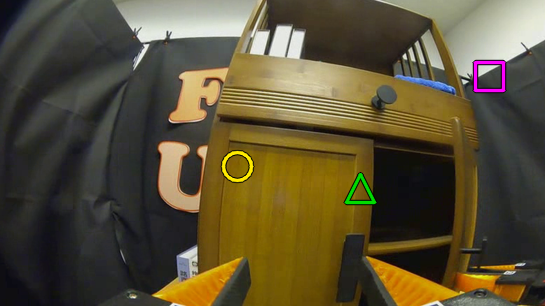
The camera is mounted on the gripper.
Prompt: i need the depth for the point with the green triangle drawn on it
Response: Approx. 33.8 centimeters

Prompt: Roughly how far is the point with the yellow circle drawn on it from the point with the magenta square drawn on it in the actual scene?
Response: Approx. 134.0 centimeters

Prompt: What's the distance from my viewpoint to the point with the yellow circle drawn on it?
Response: Approx. 34.5 centimeters

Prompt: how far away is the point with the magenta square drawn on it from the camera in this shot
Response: Approx. 69.6 centimeters

